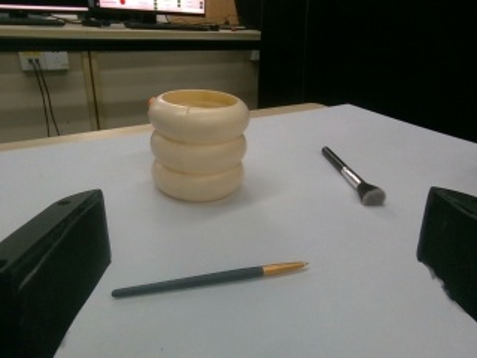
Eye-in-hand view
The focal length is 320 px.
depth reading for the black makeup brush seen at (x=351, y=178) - 15.7 inches
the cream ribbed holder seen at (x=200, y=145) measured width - 3.7 inches
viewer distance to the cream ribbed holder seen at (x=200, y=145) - 12.2 inches
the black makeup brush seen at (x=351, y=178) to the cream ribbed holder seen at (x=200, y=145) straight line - 7.9 inches
